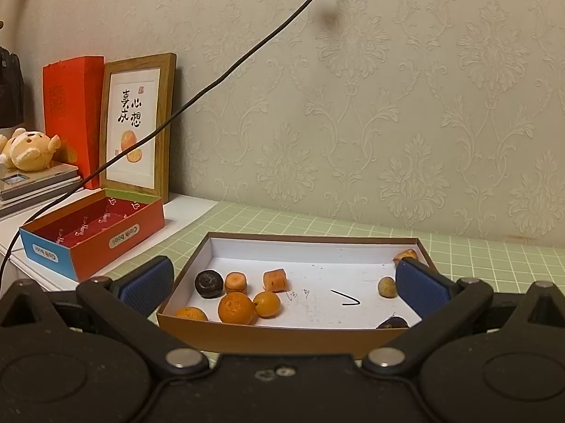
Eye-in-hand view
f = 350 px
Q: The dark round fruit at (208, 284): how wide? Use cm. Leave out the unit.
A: 3.8
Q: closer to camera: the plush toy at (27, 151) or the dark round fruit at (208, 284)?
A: dark round fruit
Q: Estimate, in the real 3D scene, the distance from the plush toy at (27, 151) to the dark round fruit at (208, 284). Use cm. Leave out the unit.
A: 71.0
